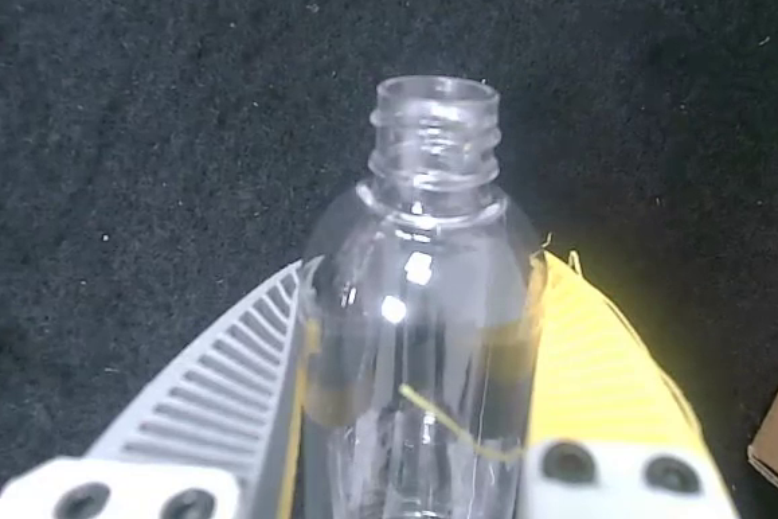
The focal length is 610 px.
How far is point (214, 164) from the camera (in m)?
0.143
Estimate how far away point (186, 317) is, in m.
0.144
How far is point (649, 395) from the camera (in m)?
0.091
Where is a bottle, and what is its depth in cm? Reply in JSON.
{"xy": [422, 278], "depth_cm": 9.8}
